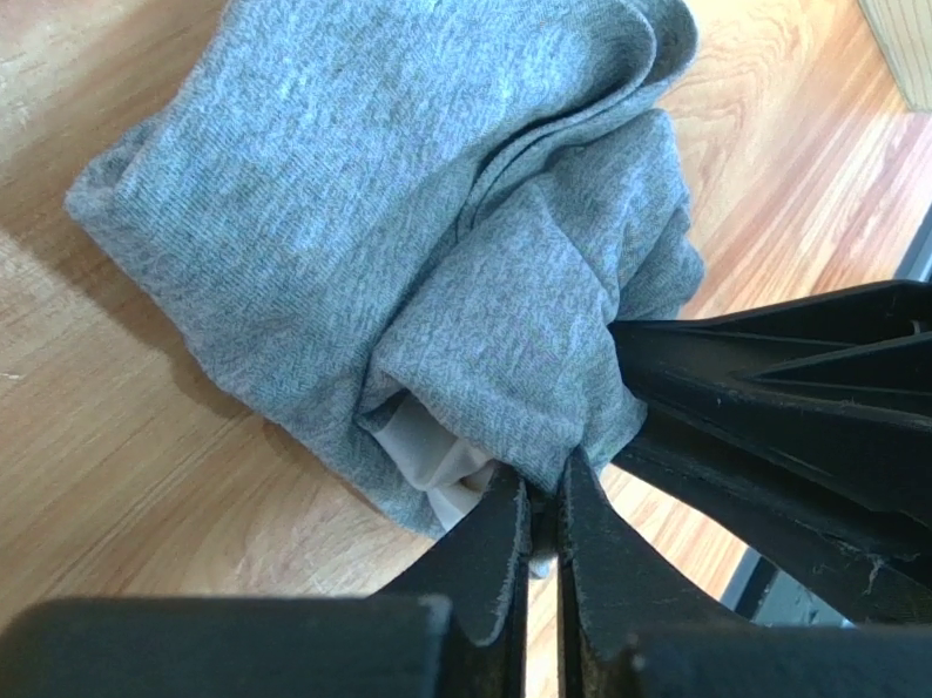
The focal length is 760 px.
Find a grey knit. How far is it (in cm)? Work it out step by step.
Pixel: (385, 210)
Endpoints: (225, 9), (607, 322)
Size in the image = √((607 − 225)² + (322 − 9)²) = 494 px
Physical size ≈ 7.7 cm
Distance from the camera = focal length × physical size / size in the image = 760 × 7.7 / 494 = 11.8 cm
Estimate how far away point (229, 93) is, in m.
0.092
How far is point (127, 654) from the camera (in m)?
0.032
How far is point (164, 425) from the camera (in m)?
0.111
